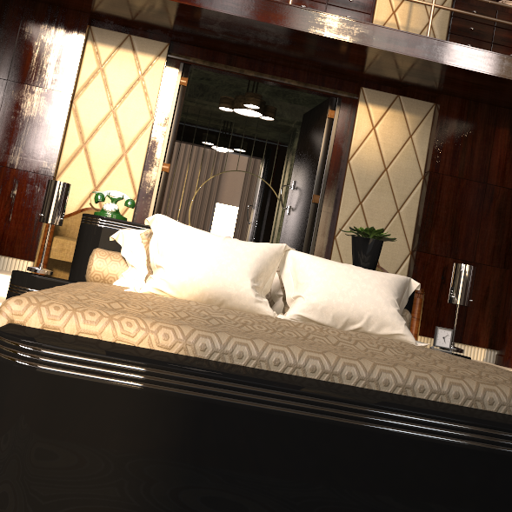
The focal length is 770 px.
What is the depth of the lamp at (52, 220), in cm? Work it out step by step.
Opposite edges: (59, 180), (38, 274)
Physical size ~ 40.1 cm
Apparent size = sqrt((59 - 38)**2 + (274 - 180)**2) = 96 px
Depth = focal length * physical size / apparent size = 770 * 40.1 / 96 = 321.6 cm
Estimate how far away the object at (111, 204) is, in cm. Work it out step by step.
Opposite edges: (93, 199), (134, 207)
Physical size ~ 19.1 cm
Apparent size = sqrt((134 - 93)**2 + (207 - 199)**2) = 42 px
Depth = focal length * physical size / apparent size = 770 * 19.1 / 42 = 350.2 cm
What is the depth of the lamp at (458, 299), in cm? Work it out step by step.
Opposite edges: (466, 263), (449, 351)
Physical size ~ 40.0 cm
Apparent size = sqrt((466 - 449)**2 + (351 - 263)**2) = 90 px
Depth = focal length * physical size / apparent size = 770 * 40.0 / 90 = 342.2 cm
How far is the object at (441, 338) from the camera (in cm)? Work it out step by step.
Opposite edges: (444, 327), (441, 349)
Physical size ~ 9.7 cm
Apparent size = sqrt((444 - 441)**2 + (349 - 327)**2) = 22 px
Depth = focal length * physical size / apparent size = 770 * 9.7 / 22 = 339.5 cm
